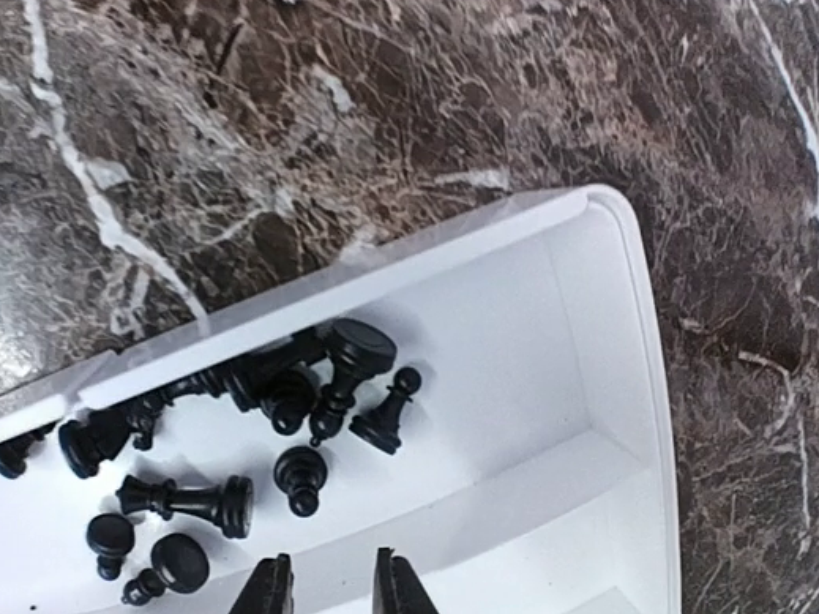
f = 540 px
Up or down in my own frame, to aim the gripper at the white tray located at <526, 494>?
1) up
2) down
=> 2
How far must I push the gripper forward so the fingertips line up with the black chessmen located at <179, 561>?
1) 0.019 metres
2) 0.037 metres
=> 2
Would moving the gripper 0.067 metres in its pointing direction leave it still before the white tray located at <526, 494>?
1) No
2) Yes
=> 1
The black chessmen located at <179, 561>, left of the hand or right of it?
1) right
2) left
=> 2
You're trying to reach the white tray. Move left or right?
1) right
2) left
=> 1
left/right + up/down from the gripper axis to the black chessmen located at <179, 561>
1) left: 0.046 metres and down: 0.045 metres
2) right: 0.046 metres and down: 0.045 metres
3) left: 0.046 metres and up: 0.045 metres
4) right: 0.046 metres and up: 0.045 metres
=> 1
